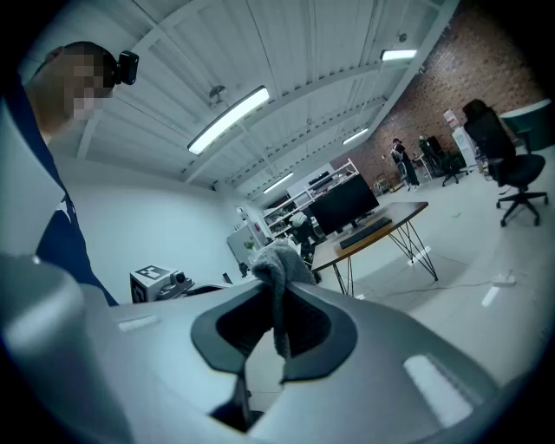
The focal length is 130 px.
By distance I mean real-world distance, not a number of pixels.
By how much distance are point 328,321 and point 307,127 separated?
3.734 m

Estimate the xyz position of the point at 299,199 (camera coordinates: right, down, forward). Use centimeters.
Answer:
(65.2, -56.3, 390.8)

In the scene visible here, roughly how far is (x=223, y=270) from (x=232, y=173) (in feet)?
7.739

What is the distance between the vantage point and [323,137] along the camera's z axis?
3609mm

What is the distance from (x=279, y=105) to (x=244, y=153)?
128.6cm

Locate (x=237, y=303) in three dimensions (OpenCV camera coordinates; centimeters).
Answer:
(-2.4, 5.0, 6.5)

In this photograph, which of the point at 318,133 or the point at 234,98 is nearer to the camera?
the point at 234,98

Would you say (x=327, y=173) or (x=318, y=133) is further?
(x=327, y=173)

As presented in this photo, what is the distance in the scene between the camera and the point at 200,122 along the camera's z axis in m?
1.438

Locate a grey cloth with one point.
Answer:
(279, 269)

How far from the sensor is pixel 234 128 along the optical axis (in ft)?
6.105

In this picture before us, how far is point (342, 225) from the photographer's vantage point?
3.986ft

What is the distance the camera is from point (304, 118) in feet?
8.197

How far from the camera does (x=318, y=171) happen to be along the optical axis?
3.841 meters

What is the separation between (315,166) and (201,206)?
3.489 m

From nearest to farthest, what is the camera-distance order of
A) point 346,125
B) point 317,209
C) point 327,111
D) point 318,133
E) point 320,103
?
point 317,209 < point 320,103 < point 327,111 < point 318,133 < point 346,125

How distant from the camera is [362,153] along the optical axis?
12.575 feet

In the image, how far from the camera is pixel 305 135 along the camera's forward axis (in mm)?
3118
